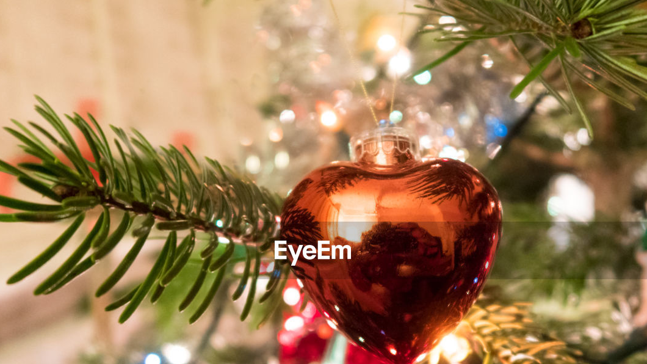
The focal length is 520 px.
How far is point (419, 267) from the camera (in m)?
0.115
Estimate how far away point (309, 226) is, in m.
0.117
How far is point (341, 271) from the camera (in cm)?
11.7
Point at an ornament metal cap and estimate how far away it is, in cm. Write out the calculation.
Pixel: (384, 146)
Opposite edges: (348, 147), (418, 145)
Size in pixels = √((418 - 348)² + (147 - 145)²) = 70 px
Actual size ≈ 1.8 cm
Distance from the camera = focal length · actual size / size in pixels = 520 · 1.8 / 70 = 13.4 cm
